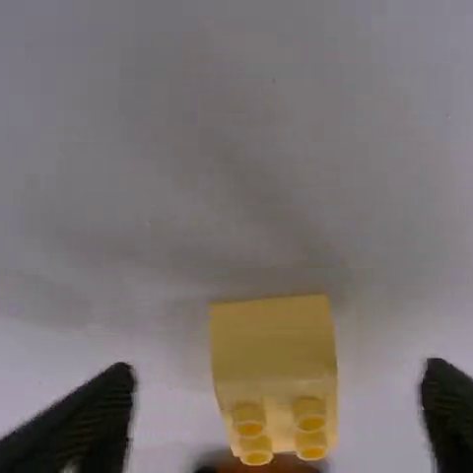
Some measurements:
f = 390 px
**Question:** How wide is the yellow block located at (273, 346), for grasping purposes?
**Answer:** Roughly 3 centimeters

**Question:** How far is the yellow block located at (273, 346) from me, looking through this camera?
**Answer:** Roughly 9 centimeters

